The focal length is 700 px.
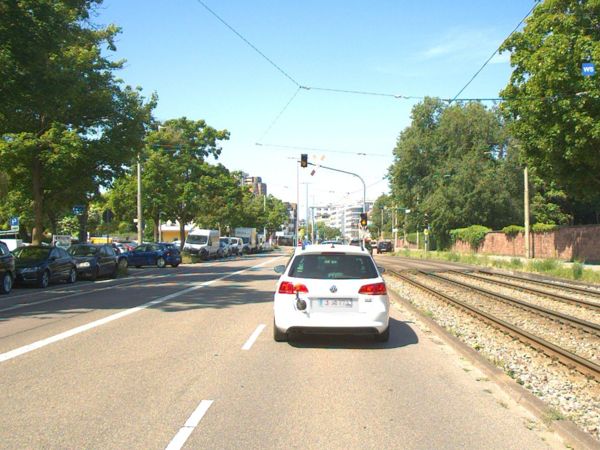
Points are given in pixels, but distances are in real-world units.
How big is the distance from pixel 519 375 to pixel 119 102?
27978 millimetres

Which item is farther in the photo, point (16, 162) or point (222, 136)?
point (222, 136)

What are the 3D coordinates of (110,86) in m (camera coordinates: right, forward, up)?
(-9.50, 35.83, 6.63)

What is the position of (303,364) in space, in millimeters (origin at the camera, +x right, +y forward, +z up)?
(40, 8647, -1645)

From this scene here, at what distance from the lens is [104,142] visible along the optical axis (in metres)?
38.2

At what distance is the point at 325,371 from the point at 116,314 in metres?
7.46

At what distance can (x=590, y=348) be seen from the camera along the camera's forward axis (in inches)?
406

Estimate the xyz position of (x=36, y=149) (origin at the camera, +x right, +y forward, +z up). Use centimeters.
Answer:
(-1115, 3037, 307)

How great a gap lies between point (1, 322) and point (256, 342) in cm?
601

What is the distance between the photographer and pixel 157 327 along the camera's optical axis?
485 inches

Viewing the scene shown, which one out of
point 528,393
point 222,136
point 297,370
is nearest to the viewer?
point 528,393

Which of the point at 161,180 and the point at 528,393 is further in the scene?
the point at 161,180

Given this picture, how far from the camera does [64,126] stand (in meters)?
31.7

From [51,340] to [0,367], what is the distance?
2.19 metres

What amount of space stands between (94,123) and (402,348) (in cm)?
2855

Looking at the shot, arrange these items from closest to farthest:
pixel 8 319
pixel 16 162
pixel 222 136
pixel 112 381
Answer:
pixel 112 381
pixel 8 319
pixel 16 162
pixel 222 136

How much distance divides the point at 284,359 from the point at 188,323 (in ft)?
13.9

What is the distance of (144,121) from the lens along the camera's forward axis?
3317 cm

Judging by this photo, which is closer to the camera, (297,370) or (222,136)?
(297,370)

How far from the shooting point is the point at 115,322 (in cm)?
1314

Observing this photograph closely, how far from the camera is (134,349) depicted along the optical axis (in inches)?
389

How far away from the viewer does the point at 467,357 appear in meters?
9.20

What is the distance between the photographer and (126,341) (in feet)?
35.0
